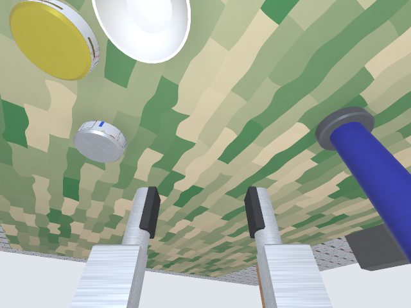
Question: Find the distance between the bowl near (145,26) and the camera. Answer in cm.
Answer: 23.1 centimeters.

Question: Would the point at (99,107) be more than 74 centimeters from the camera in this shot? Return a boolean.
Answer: False

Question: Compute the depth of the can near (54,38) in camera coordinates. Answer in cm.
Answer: 21.3 centimeters.

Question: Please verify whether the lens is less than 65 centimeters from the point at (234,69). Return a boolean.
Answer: True

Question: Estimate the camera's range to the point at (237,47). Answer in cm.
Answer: 25.0 centimeters.

